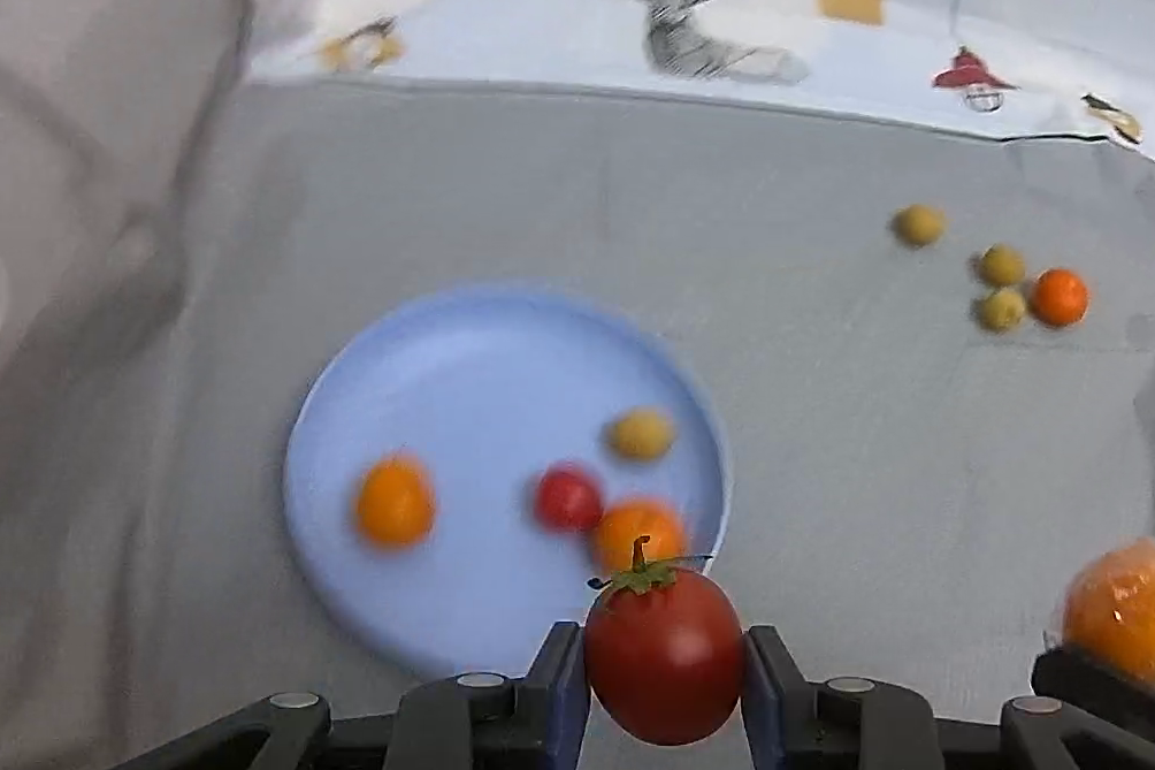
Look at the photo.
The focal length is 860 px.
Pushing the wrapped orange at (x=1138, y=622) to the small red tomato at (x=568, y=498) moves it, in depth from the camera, farther
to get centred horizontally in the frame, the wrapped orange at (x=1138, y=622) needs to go left.
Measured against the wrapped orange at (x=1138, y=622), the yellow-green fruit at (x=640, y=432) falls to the left in the image.
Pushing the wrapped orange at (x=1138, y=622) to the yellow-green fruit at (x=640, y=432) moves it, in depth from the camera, farther
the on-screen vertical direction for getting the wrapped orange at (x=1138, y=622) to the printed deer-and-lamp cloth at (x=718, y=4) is up
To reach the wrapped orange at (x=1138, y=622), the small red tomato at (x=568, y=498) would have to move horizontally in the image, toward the right.
